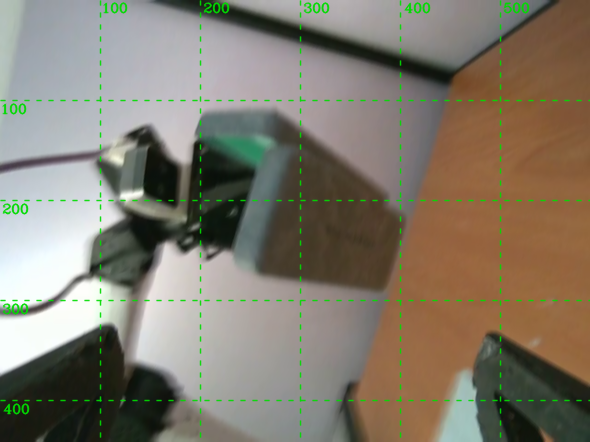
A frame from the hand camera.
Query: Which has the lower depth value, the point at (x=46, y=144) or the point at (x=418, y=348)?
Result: the point at (x=418, y=348)
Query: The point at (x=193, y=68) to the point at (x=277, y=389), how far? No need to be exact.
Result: 76cm
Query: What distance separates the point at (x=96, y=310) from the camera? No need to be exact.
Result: 43cm
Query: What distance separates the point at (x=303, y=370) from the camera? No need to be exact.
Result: 85cm
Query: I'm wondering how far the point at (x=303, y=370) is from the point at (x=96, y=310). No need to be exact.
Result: 55cm
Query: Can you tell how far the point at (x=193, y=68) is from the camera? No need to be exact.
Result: 78cm
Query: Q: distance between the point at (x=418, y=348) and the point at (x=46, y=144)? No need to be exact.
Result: 86cm
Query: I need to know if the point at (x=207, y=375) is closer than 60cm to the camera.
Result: no
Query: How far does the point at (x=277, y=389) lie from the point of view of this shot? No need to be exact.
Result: 86cm
